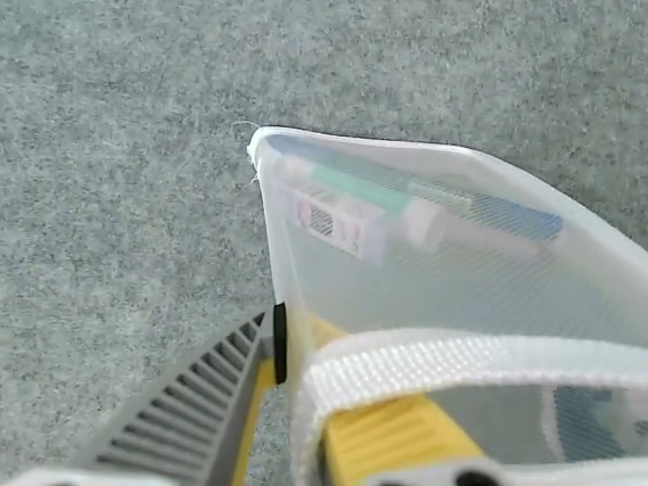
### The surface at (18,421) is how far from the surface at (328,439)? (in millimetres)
248 millimetres

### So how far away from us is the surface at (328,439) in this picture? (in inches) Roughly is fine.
3 inches

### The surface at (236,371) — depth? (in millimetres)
103 millimetres

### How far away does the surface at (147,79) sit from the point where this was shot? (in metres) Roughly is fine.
0.28 metres

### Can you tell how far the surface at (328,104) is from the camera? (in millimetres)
287 millimetres

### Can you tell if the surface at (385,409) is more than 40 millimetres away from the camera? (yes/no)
yes

